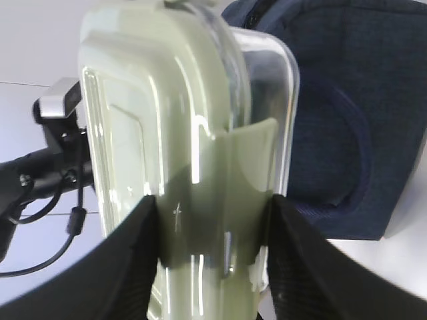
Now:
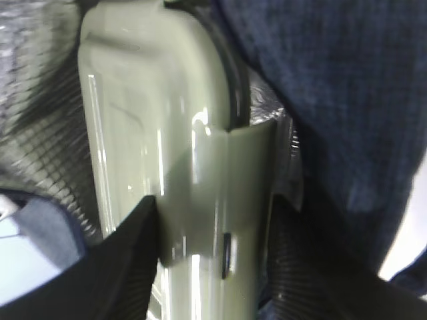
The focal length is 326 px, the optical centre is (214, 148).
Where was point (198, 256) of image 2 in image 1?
moved
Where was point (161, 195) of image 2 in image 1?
moved
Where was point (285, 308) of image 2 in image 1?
on the gripper
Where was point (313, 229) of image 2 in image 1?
on the gripper
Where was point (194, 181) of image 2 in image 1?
moved
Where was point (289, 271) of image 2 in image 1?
on the gripper
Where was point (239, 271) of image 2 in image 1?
moved
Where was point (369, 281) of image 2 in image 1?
on the gripper
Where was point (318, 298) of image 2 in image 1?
on the gripper
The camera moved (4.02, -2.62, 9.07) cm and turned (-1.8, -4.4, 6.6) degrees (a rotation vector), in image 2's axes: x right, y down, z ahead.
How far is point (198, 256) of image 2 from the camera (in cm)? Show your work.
Same point in image 1: it moved, so can't triangulate
Depth: about 10.4 cm
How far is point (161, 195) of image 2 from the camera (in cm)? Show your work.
Same point in image 1: it moved, so can't triangulate
Depth: about 10.4 cm
